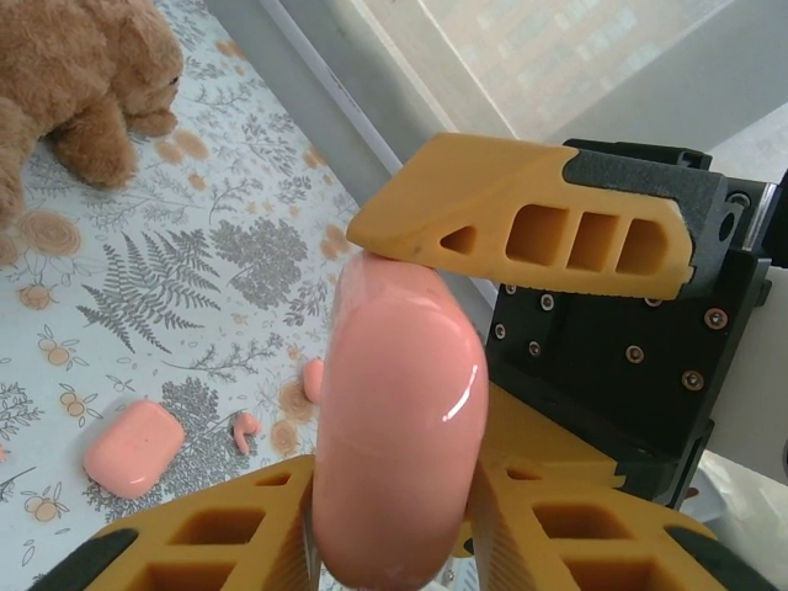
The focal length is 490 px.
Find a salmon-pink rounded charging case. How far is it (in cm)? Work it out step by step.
Location: (127, 461)
Opposite edges: (109, 426), (160, 474)
Apparent size = √((160 - 109)² + (474 - 426)²) = 70 px
Physical size ≈ 4.3 cm
Distance from the camera = focal length · physical size / apparent size = 490 · 4.3 / 70 = 30.1 cm
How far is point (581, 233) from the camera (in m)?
0.092
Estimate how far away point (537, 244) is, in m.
0.089
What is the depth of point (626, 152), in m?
0.128
